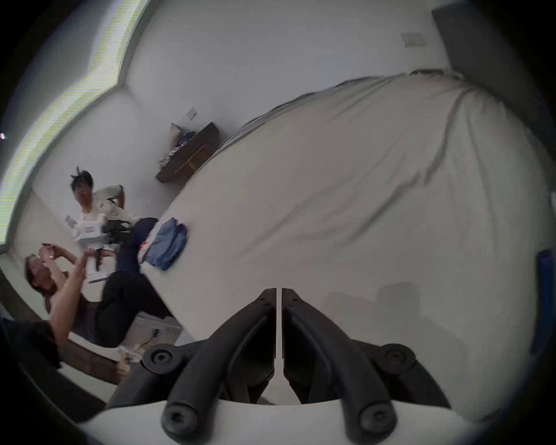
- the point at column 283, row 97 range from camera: 1112 mm
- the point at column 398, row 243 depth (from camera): 181 mm
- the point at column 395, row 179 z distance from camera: 236 mm
